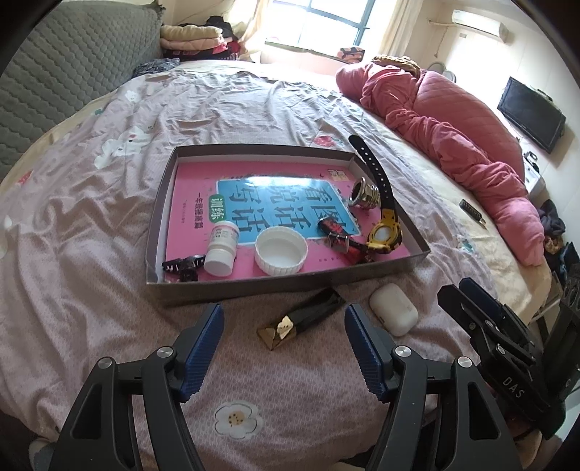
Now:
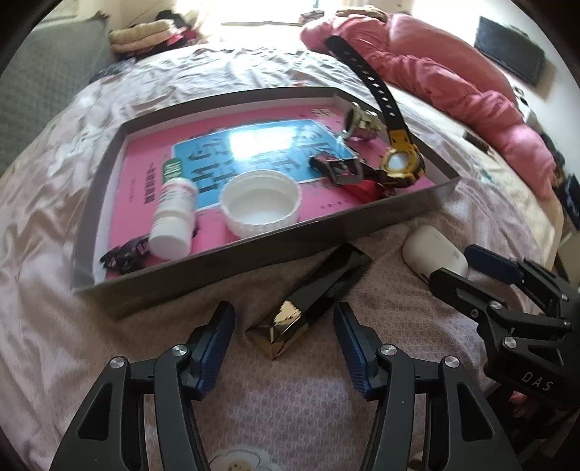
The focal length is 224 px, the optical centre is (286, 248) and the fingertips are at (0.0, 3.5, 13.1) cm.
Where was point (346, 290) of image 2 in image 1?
[324, 317]
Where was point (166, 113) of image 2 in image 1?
[213, 149]
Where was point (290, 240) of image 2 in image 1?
[295, 280]
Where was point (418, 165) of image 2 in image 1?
[395, 239]
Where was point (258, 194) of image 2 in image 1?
[279, 242]
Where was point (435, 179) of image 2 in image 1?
[410, 249]
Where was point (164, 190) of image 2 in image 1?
[217, 227]
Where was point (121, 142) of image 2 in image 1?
[173, 164]
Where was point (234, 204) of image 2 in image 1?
[262, 247]
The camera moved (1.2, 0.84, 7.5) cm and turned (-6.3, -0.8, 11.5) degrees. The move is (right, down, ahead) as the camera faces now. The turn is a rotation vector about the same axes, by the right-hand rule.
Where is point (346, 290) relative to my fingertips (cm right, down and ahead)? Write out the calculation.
Match in image 1: (324, 317)
Lens distortion: too large to triangulate
Depth ≈ 12.7 cm
Right of the camera ≈ 3.5 cm
Down from the camera ≈ 2.5 cm
Offset = (right, down, depth) - fingertips = (3.5, 2.5, 12.7) - (0.0, 3.5, 13.1) = (3.5, -1.0, -0.4) cm
Would closing now pinch that exact spot? maybe
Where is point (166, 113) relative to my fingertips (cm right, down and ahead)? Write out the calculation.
Match in image 1: (213, 149)
Lens distortion: too large to triangulate
Depth ≈ 20.6 cm
Right of the camera ≈ -14.5 cm
Down from the camera ≈ -16.3 cm
Offset = (right, down, depth) - fingertips = (-14.5, -16.3, 20.6) - (0.0, 3.5, 13.1) = (-14.5, -19.8, 7.5) cm
Would closing now pinch that exact spot? no
